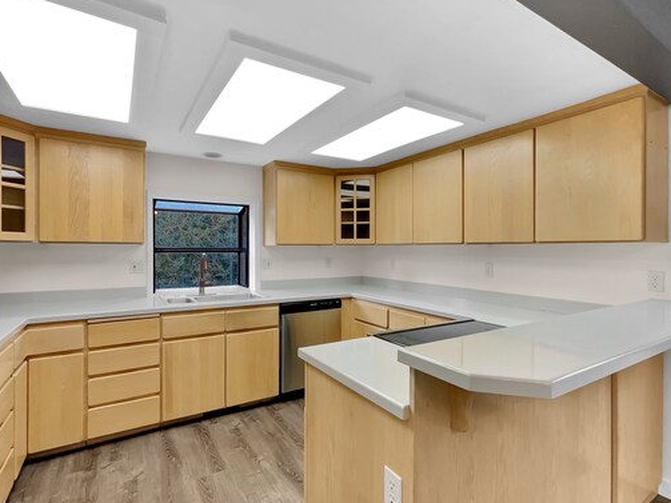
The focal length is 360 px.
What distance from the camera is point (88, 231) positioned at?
263 cm

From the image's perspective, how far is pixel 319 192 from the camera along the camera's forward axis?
12.2 feet

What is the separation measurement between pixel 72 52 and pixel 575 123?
104 inches

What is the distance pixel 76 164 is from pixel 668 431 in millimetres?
4140

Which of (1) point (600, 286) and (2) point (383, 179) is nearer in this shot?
(1) point (600, 286)

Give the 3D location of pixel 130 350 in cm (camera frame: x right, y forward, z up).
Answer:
(-148, 251, -70)

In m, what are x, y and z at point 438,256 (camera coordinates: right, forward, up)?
(1.00, 3.50, -0.05)

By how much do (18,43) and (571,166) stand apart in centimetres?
284

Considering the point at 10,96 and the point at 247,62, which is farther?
the point at 10,96

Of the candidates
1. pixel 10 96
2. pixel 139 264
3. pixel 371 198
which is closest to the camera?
pixel 10 96

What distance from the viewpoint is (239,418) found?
2.86 metres

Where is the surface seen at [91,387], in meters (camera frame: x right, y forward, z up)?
(-1.67, 2.38, -0.92)

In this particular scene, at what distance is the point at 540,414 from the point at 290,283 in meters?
2.88

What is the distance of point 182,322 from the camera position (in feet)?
8.93

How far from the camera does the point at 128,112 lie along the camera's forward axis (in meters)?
2.19

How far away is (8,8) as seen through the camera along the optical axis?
1227mm

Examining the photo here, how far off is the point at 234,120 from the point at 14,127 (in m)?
1.44

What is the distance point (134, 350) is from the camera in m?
2.53

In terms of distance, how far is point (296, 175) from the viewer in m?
3.59

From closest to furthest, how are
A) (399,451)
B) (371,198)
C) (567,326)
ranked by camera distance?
(399,451)
(567,326)
(371,198)

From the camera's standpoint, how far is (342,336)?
11.4ft

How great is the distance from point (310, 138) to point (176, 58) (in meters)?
1.26

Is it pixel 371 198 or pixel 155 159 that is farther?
pixel 371 198
